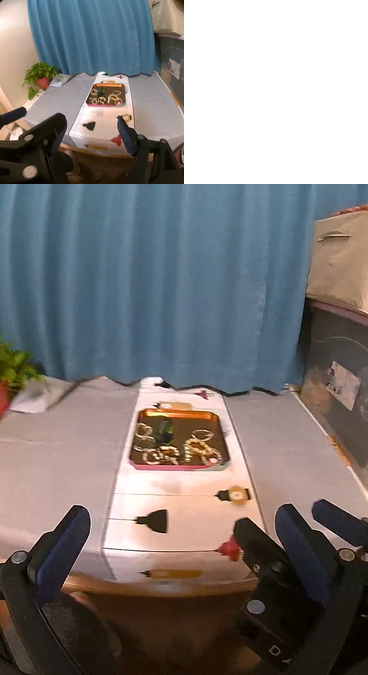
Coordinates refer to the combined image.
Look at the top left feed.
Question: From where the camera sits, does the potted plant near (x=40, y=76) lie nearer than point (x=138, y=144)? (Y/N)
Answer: N

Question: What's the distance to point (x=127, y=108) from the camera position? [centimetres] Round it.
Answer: 46 cm

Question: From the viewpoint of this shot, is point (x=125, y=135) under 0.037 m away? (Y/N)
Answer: N

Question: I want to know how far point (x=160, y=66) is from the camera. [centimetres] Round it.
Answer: 63 cm

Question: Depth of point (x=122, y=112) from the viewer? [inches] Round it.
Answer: 18 in

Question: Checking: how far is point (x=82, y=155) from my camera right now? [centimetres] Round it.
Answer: 70 cm

